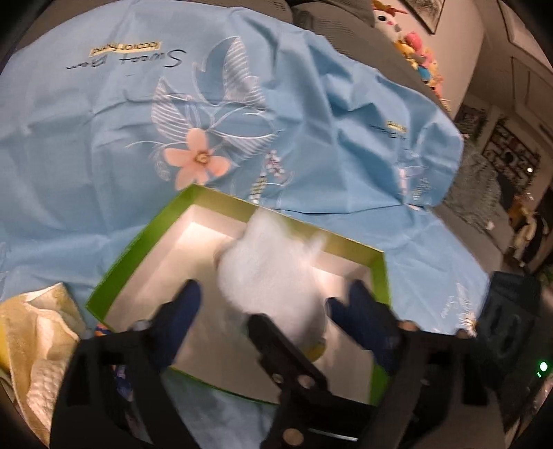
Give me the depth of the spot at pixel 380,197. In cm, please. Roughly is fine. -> 52
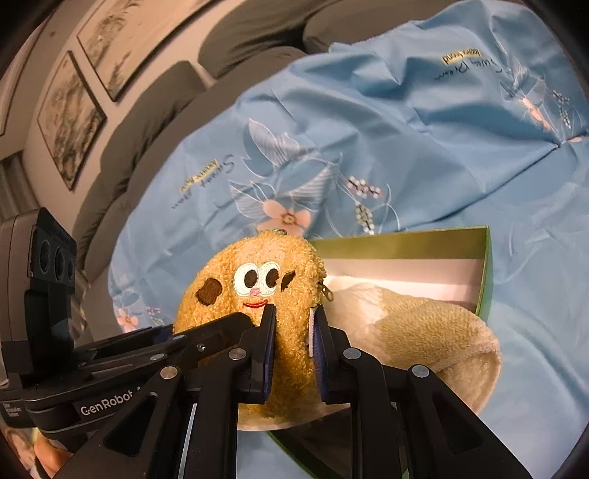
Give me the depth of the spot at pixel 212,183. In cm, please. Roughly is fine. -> 37
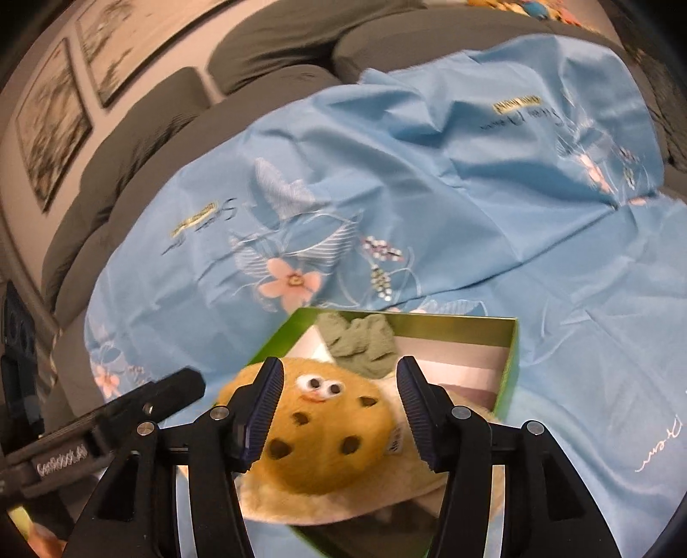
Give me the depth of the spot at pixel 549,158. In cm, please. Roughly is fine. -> 25
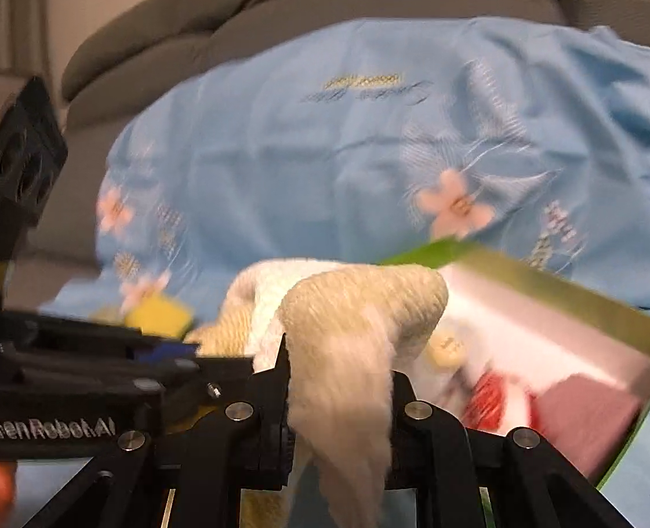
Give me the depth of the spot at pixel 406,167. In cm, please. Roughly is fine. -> 39
